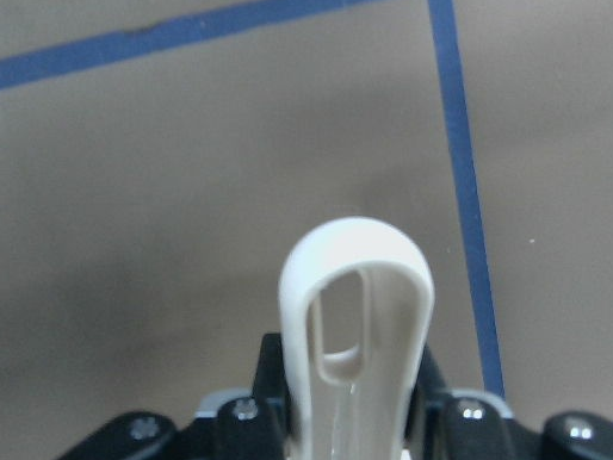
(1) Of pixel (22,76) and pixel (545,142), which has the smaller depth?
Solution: Pixel (22,76).
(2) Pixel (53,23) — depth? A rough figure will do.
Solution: 21 centimetres.
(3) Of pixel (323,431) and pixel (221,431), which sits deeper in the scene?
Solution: Pixel (323,431).
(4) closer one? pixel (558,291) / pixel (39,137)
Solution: Pixel (39,137).
